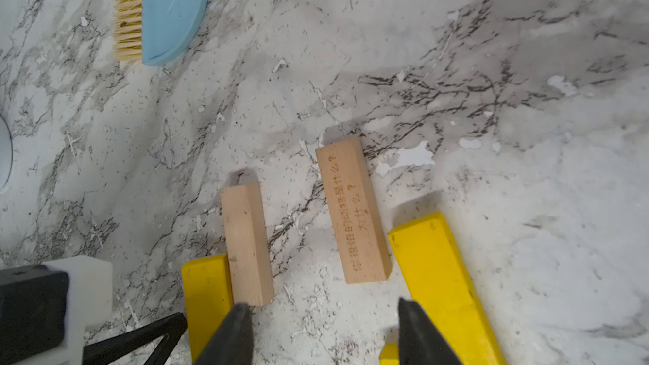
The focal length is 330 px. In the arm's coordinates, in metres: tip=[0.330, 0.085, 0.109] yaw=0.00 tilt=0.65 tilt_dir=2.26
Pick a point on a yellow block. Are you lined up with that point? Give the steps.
Yellow block: pixel (425, 250)
Spot straight below the gripper: (390, 242)
Offset right in the picture ≈ 0.018 m
Offset up in the picture ≈ -0.001 m
Picture right, in the arm's axes = (cos(yaw), sin(yaw)) = (cos(0.00), sin(0.00)) = (1.000, 0.000)
Picture up, in the arm's axes = (-sin(yaw), cos(yaw)) = (0.000, 1.000)
Move = offset right × picture right + offset up × picture up = 0.018 × (1.000, 0.000) + (-0.001) × (0.000, 1.000) = (0.018, -0.001) m
Goal = tip + move = (0.330, 0.085) + (0.018, -0.001) = (0.348, 0.084) m
Length of the move = √(0.018² + (-0.001)²) = 0.018 m
Lined up (within 0.02 m)? 0.018 < 0.02, so yes
